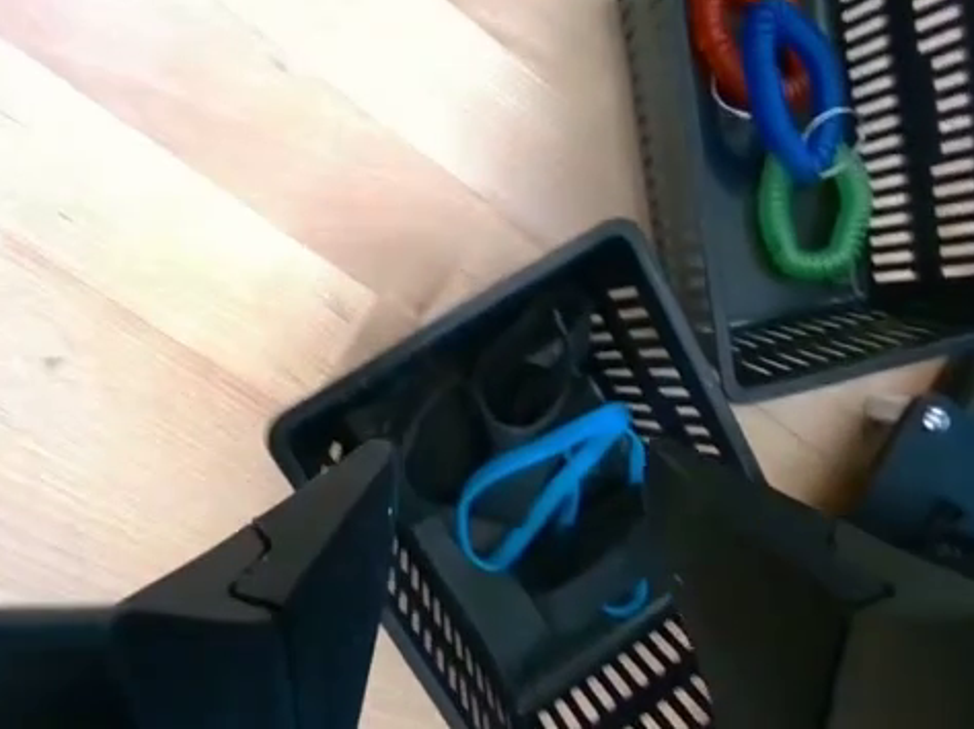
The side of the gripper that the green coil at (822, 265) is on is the right.
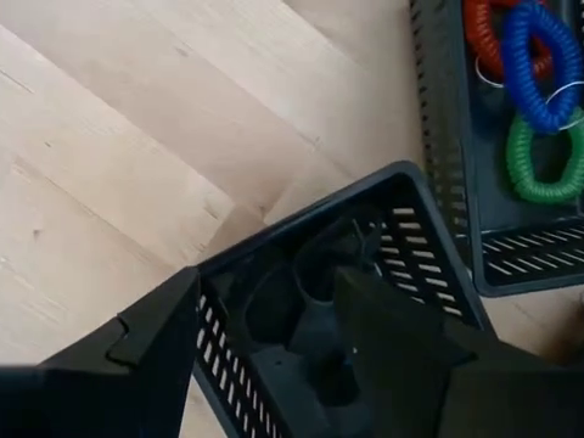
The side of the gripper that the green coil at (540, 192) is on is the right.
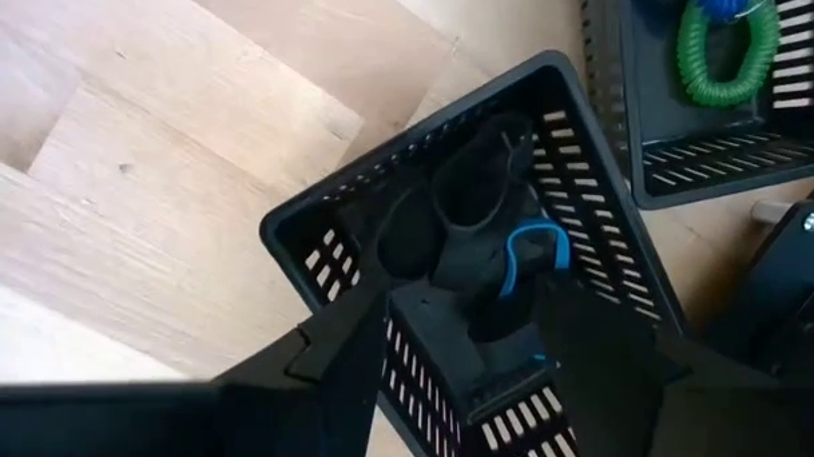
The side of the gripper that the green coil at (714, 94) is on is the right.
